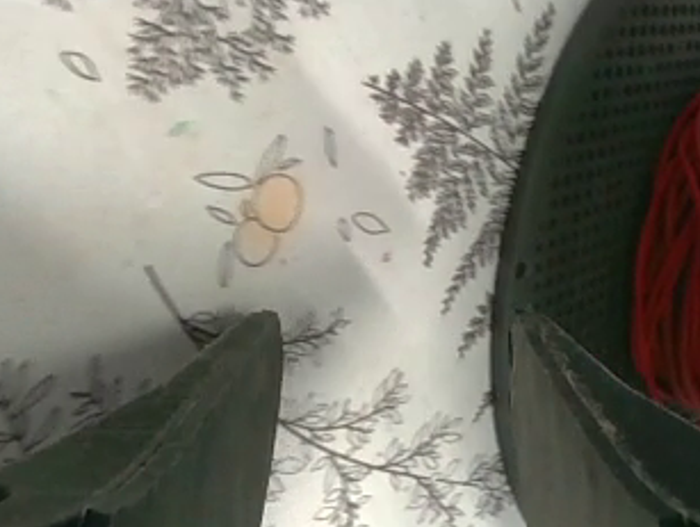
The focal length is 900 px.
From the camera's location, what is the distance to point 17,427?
13.1 cm

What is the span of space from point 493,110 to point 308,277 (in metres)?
0.06

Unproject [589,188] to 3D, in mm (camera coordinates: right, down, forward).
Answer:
(56, -18, 205)

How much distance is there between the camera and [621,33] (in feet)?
0.66

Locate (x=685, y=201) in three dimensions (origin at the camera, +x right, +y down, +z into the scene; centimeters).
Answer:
(8.5, -1.6, 22.1)

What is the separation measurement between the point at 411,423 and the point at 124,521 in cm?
12.0

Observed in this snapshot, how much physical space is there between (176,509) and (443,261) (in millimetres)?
104

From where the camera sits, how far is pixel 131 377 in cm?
14.0

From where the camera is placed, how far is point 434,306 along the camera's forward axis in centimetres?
18.4

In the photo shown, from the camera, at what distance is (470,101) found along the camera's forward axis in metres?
0.18

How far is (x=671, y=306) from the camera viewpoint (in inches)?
8.84

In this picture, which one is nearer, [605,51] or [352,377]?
[352,377]

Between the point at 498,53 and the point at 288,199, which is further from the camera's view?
the point at 498,53

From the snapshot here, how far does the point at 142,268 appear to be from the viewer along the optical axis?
13.8cm

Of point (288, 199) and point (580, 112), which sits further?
point (580, 112)

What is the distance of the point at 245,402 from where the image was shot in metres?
0.12

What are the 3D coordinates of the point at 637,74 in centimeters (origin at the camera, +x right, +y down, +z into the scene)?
(6.9, -4.5, 20.9)

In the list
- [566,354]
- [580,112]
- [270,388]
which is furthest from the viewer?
[580,112]

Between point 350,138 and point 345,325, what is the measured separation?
0.115 feet

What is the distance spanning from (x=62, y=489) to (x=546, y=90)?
14.3 centimetres

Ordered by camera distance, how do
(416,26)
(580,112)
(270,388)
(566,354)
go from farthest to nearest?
(580,112)
(416,26)
(270,388)
(566,354)

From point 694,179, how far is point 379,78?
0.331ft

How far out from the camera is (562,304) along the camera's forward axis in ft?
0.68
